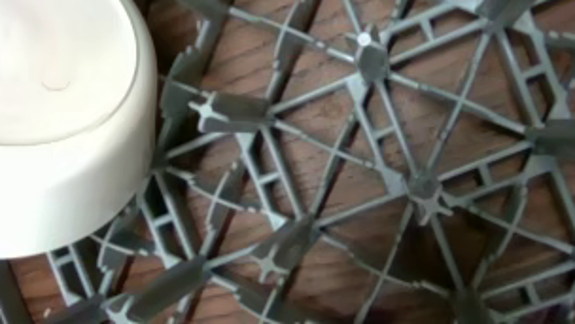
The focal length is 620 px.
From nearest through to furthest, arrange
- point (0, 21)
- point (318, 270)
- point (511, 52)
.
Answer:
point (0, 21), point (511, 52), point (318, 270)

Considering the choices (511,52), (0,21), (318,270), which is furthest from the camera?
(318,270)

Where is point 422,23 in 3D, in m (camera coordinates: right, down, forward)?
(0.056, -0.057, 0.253)

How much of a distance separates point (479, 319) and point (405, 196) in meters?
0.06

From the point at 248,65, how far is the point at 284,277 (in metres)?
0.10

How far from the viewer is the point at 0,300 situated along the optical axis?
0.955ft

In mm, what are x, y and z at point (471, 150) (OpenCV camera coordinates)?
(77, -5, 256)

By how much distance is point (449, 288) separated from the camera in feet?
0.84

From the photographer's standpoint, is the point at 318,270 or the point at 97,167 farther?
the point at 318,270

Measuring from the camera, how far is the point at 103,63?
0.20 metres

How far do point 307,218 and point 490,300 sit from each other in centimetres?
8.4

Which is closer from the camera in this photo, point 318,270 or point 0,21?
point 0,21

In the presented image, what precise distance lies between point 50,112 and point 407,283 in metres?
0.16

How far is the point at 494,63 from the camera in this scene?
253 millimetres

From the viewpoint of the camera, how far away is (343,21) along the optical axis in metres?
0.26

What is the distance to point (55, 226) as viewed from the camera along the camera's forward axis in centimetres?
20.6

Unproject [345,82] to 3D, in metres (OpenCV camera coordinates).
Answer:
(0.024, -0.033, 0.260)

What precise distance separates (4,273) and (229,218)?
4.68 inches

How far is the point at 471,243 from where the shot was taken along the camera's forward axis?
0.26 metres

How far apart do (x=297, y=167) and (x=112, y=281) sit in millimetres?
100

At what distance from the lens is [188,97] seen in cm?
25.5

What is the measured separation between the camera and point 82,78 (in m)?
0.20

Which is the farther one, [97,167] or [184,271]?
[184,271]
